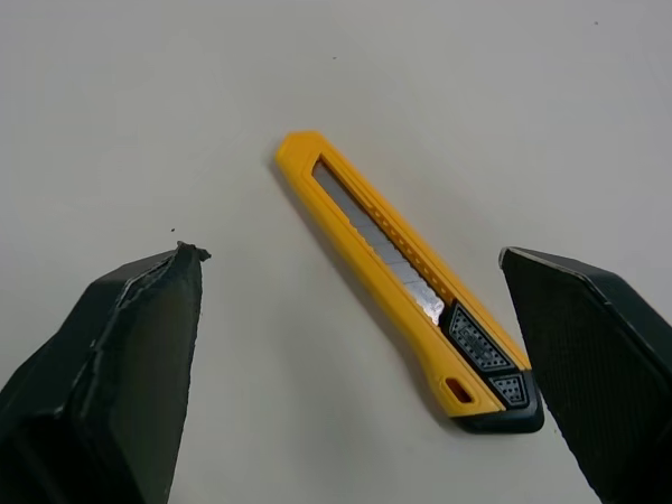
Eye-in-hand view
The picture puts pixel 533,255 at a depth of 4 inches.
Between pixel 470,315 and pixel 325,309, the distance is 2 inches.
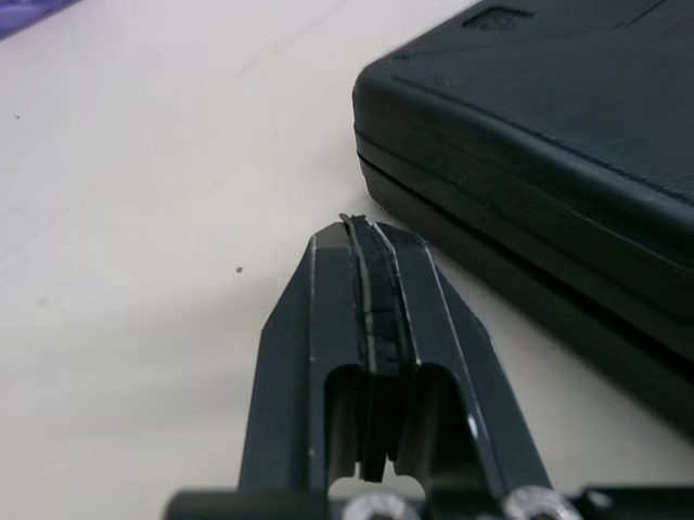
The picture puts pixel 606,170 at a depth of 3 inches.
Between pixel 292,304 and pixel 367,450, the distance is 1 inch.
